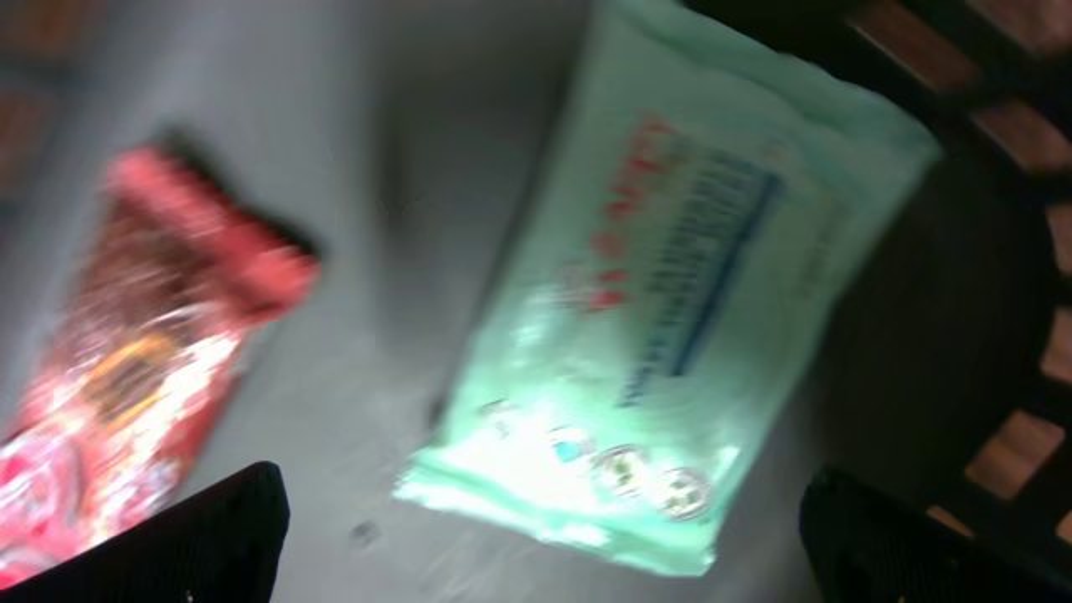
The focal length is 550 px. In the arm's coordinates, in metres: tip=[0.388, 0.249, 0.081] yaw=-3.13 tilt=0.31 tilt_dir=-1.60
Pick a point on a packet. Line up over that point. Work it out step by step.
Packet: at (734, 168)
Going straight down, the gripper lands at: (534, 414)
Offset right in the image: about 0.045 m
Offset up in the image: about 0.058 m
Image right, in the arm's axes = (cos(yaw), sin(yaw)) = (cos(-3.13), sin(-3.13)) = (-1.000, -0.012)
Image up, in the arm's axes = (-sin(yaw), cos(yaw)) = (0.012, -1.000)
Move = offset right * image right + offset up * image up = 0.045 * (-1.000, -0.012) + 0.058 * (0.012, -1.000) = (-0.044, -0.059) m
Goal = tip + move = (0.388, 0.249) + (-0.044, -0.059) = (0.344, 0.190) m
Distance to move = sqrt((-0.044)^2 + (-0.059)^2) = 0.074 m
Lined up already (within 0.02 m)? 0.074 >= 0.02, so no
